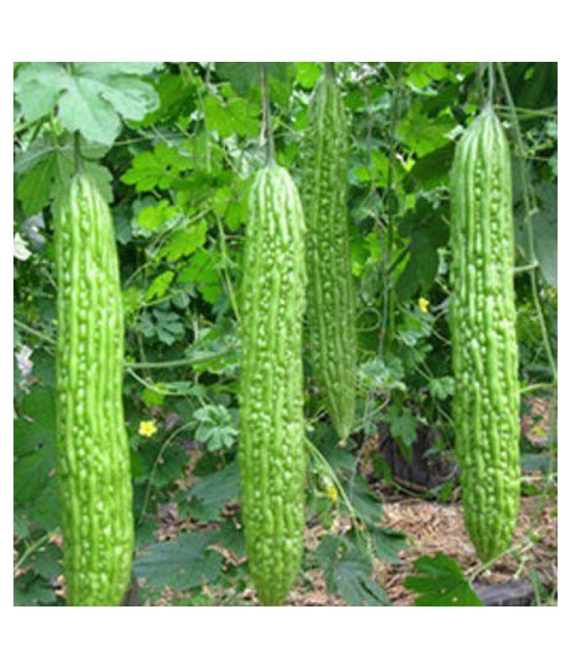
straight-line distance the long green bitter gourd at (484, 335) to the green leaf at (86, 95) ... 34.0 cm
the surface at (277, 182) camera range ... 108.6 cm
distance from camera to the green leaf at (86, 95) ... 104.8 cm
depth of the long green bitter gourd at (484, 335) ... 109.5 cm
distance camera to the surface at (326, 214) ... 117.4 cm
lens-to-surface at (91, 304) distance ... 106.2 cm
distance camera to the surface at (260, 365) ... 107.7 cm
